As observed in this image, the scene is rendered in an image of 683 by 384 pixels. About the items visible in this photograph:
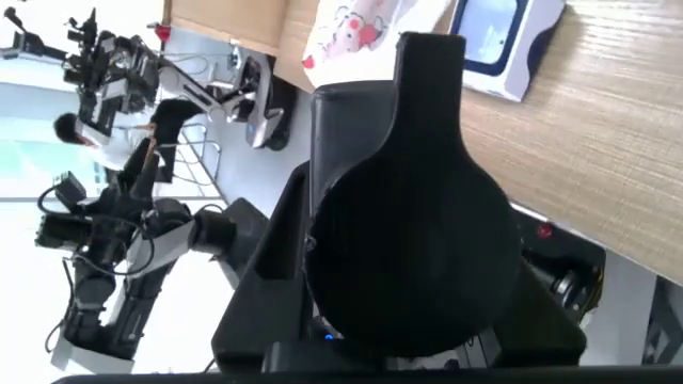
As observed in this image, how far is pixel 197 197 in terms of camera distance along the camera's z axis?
316.5 cm

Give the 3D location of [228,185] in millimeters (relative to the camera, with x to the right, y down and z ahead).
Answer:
(-962, -47, 3006)

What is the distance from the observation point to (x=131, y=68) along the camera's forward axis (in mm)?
1748

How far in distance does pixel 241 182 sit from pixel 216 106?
87.6 centimetres

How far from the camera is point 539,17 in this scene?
34.8 centimetres

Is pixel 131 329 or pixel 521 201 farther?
pixel 131 329

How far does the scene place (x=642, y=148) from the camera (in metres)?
0.32

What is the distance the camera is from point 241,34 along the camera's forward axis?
0.85 metres

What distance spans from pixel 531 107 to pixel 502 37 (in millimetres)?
88

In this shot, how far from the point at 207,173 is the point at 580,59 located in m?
3.43

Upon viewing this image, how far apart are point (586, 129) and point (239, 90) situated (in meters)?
2.12

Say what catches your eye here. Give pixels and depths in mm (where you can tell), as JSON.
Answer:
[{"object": "bag", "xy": [358, 26], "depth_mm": 615}, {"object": "dark box", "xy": [350, 127]}, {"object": "scanner", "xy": [502, 38], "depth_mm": 361}]

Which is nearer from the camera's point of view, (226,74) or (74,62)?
(74,62)

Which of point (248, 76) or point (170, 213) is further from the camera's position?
point (248, 76)

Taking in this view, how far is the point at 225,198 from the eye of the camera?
10.070 feet

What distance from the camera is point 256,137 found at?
2.10 meters

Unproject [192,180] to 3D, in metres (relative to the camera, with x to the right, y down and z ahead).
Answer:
(-1.438, -0.094, 3.386)

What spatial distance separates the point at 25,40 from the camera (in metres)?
1.58
